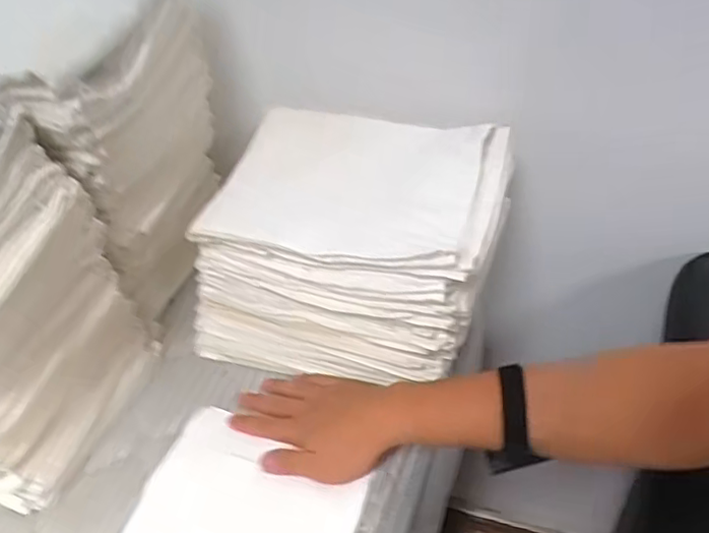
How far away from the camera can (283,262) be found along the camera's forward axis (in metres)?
0.59

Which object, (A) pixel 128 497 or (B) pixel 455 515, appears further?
(B) pixel 455 515

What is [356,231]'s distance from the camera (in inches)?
23.59

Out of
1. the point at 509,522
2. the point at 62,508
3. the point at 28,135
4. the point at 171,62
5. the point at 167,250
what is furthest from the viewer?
the point at 509,522

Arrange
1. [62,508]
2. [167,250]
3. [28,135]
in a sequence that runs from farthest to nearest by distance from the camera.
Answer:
1. [167,250]
2. [62,508]
3. [28,135]

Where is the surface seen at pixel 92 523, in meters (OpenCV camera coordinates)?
(-0.236, 0.232, 0.569)

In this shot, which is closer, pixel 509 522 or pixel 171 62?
pixel 171 62

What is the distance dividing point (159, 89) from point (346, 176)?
0.23 m

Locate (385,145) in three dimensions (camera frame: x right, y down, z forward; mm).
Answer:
(31, -120, 627)

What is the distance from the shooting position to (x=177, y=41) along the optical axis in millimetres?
638

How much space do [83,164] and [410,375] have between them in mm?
363

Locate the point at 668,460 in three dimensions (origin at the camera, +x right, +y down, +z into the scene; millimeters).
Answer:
(229, 141, 459)

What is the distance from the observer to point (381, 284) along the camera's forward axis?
1.817 feet

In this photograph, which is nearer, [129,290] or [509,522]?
[129,290]

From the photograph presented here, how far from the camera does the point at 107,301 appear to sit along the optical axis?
0.61 meters

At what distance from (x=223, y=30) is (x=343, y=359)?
0.38 metres

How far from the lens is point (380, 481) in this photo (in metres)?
0.57

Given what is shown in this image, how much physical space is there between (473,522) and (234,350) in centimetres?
79.5

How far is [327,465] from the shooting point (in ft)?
1.83

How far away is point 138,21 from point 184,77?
0.370ft

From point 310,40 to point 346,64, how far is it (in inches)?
3.05

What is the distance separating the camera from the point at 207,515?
1.887 ft

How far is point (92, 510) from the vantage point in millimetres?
580
